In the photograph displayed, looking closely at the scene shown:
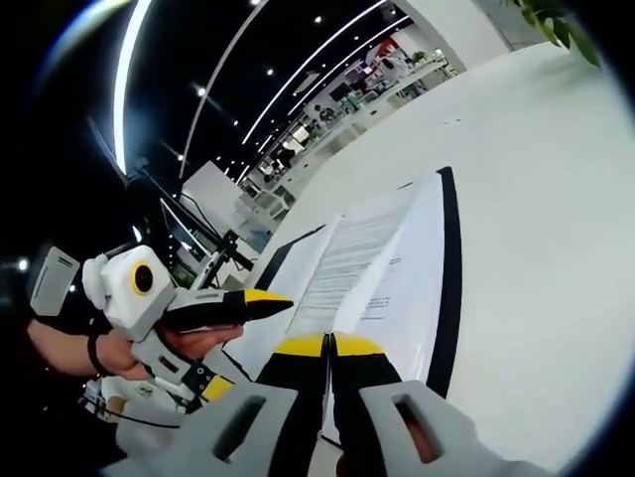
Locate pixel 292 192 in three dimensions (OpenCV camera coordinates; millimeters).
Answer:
(-482, -742, 2984)

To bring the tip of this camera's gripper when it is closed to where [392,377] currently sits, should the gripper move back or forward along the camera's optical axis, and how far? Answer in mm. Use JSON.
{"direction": "back", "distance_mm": 62}

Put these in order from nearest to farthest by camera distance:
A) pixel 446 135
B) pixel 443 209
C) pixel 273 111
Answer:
pixel 443 209, pixel 446 135, pixel 273 111

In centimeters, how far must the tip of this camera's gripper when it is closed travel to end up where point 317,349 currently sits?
4.3

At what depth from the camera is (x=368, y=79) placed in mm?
3470

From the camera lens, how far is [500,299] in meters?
0.10

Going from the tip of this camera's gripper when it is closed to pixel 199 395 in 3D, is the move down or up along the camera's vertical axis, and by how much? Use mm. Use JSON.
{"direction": "down", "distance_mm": 44}

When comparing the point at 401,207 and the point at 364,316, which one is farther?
the point at 401,207

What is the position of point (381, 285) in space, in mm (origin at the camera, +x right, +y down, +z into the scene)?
(52, 40, 188)

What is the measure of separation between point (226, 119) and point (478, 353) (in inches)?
204.92

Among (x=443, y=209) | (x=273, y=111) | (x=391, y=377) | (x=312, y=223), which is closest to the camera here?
(x=391, y=377)

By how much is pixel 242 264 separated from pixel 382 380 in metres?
0.76

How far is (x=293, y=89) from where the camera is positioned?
4.77 m

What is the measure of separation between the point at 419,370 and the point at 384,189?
29.4cm

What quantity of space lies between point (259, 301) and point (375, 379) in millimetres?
151

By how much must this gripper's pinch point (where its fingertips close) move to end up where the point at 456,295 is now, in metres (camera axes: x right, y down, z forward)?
(0.092, -0.024, 0.003)

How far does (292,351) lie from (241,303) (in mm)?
123

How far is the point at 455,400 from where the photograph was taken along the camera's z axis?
0.257 ft

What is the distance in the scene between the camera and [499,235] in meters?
0.13

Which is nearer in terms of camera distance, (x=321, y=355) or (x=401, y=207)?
(x=321, y=355)

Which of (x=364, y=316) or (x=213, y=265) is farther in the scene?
(x=213, y=265)

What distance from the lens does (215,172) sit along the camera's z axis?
14.351 ft

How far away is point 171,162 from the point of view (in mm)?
3180

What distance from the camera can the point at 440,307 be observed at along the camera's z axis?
0.429 ft

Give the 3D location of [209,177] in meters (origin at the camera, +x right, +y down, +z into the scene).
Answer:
(-2.708, -1.543, 4.234)

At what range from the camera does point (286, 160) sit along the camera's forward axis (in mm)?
4700

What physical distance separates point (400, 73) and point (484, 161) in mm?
3153
